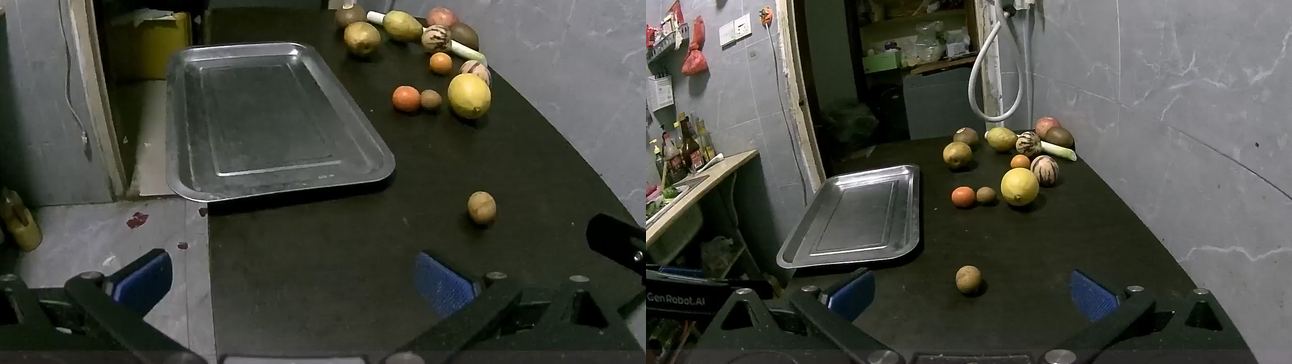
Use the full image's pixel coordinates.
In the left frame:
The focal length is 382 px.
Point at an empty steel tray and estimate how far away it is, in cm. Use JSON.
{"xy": [198, 91], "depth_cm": 44.3}
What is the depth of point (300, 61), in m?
0.53
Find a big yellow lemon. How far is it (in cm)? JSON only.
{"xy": [468, 95], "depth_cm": 41.7}
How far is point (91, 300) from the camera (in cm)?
8.0
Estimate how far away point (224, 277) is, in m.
0.26
